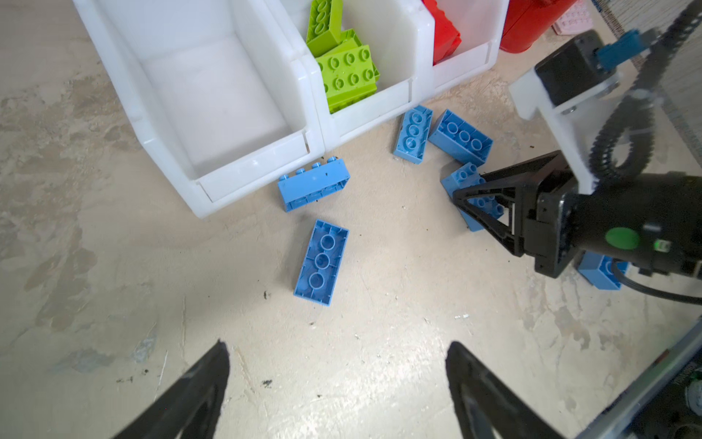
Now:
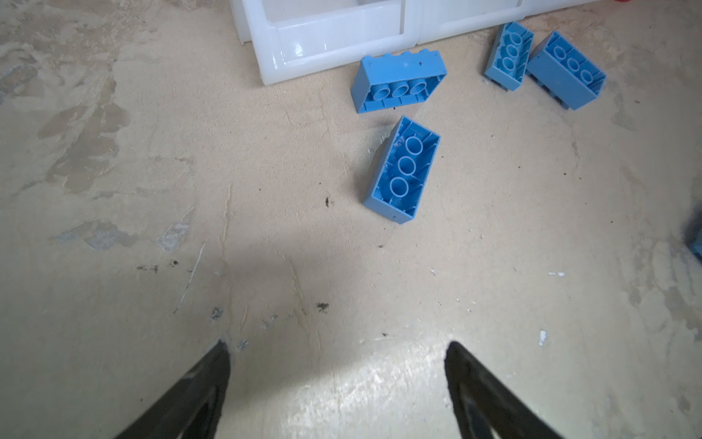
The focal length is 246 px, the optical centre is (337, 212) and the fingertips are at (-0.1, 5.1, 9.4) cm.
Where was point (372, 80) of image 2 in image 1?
[286, 199]
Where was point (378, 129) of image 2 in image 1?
[304, 222]
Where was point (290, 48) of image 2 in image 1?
[214, 192]
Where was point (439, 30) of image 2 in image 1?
[341, 140]
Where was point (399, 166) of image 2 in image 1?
[316, 263]
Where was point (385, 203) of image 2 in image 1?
[304, 299]
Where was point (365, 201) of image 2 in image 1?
[293, 292]
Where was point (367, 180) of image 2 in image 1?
[296, 270]
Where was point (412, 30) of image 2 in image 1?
[317, 148]
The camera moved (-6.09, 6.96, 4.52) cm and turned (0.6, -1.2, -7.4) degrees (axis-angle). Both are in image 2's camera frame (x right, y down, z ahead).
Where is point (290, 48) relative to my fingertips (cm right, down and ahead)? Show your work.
In image 1: (214, 192)
Lens distortion: small
Without the rotation = (214, 192) rotated by (-0.6, 1.2, 7.4) degrees = (224, 180)
Parallax in y = 180 − 48 = 132 px
Pixels from centre = 180 − 212 = -32 px
Depth = (focal length × move down − pixels from centre × move ahead) / parallax = (246 × 6.96 − (-32) × 4.52) / 132 = (1712.16 − (-144.64)) / 132 = 1856.8 / 132 = 14.1 cm
Right of the camera ≈ -2.7 cm
Down from the camera ≈ -8.8 cm
Offset = (right, down, depth) − fingertips = (-2.7, -8.8, 14.1) − (-0.1, 5.1, 9.4) = (-2.6, -13.9, 4.7) cm
If I closed now, would that point be between the fingertips? no
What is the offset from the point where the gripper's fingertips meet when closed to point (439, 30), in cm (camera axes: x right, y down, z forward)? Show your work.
In image 1: (341, 140)
Lens distortion: small
Without the rotation = (341, 140) rotated by (-0.6, 1.2, 7.4) degrees = (355, 144)
Parallax in y = 144 − 30 = 114 px
Pixels from centre = 144 − 212 = -68 px
Depth = (focal length × move down − pixels from centre × move ahead) / parallax = (246 × 6.96 − (-68) × 4.52) / 114 = (1712.16 − (-307.36)) / 114 = 2019.52 / 114 = 17.7 cm
Right of the camera ≈ 7.4 cm
Down from the camera ≈ -12.3 cm
Offset = (right, down, depth) − fingertips = (7.4, -12.3, 17.7) − (-0.1, 5.1, 9.4) = (7.5, -17.4, 8.3) cm
If I closed now, would that point be between the fingertips? no
